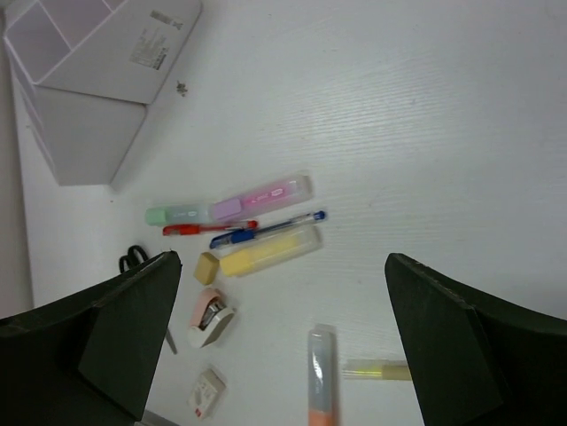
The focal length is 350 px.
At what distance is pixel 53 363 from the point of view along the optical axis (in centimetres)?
7.0

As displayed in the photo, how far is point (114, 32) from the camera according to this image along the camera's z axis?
34.9 centimetres

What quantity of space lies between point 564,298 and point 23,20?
0.553m

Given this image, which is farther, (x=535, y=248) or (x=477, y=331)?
(x=535, y=248)

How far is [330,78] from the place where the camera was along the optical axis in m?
0.313

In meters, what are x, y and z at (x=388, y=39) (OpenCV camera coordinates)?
(0.088, -0.140, 0.282)

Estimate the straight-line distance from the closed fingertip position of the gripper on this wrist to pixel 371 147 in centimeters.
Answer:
18.2

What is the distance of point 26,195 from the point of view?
26.93 inches

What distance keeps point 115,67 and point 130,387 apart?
0.371 meters

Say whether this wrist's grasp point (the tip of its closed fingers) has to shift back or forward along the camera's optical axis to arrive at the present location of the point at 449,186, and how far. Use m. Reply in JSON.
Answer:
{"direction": "forward", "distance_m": 0.116}

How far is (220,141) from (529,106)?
0.930ft

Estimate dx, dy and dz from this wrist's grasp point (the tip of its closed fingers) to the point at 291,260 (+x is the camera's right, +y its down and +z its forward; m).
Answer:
(0.010, 0.028, 0.199)

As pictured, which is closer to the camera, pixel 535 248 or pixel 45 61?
pixel 535 248

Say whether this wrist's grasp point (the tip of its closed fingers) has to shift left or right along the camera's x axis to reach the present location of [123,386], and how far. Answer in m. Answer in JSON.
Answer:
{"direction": "left", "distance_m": 0.045}

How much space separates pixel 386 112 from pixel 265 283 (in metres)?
0.205

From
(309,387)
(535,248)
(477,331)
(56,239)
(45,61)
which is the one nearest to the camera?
(477,331)

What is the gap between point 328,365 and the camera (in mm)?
328

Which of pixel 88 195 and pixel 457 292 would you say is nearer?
pixel 457 292

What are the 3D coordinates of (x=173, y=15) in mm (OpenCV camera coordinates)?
(-116, -212, 375)

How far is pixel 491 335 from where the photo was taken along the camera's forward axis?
0.241 ft

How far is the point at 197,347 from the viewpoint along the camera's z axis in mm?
394

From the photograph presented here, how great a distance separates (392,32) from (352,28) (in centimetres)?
3.7

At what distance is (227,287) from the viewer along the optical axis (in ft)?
1.308

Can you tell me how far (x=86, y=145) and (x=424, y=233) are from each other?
402 mm

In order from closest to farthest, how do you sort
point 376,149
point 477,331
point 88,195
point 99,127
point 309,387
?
point 477,331 → point 376,149 → point 309,387 → point 99,127 → point 88,195

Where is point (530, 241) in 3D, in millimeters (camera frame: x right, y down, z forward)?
(173, 21, 239)

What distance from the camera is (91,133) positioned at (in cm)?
42.5
